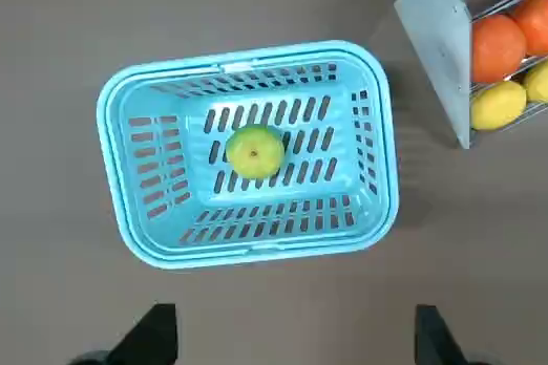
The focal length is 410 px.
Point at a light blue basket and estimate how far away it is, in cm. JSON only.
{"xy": [188, 213], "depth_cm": 58.9}
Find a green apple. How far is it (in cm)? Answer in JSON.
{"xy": [256, 152], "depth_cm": 56.1}
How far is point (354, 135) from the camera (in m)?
0.605
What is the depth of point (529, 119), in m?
0.611
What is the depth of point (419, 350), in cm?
13.5
